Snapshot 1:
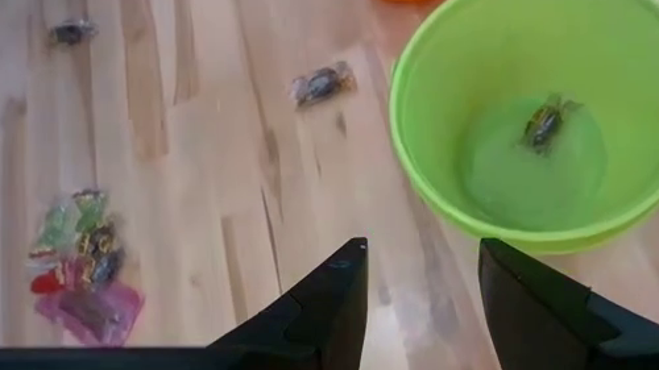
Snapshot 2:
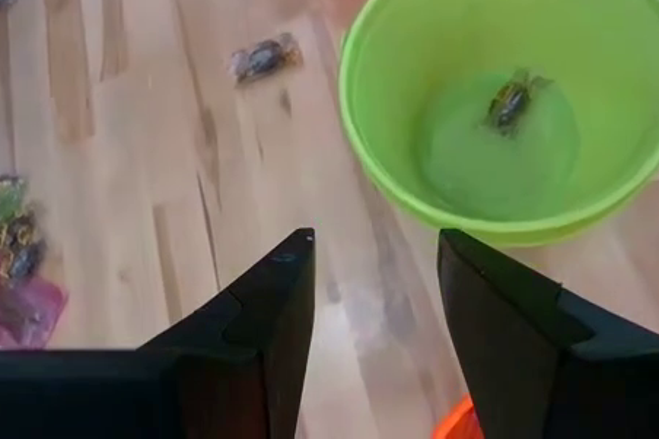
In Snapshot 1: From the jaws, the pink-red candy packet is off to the left as seen in the photo.
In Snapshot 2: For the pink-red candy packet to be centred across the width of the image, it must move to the right.
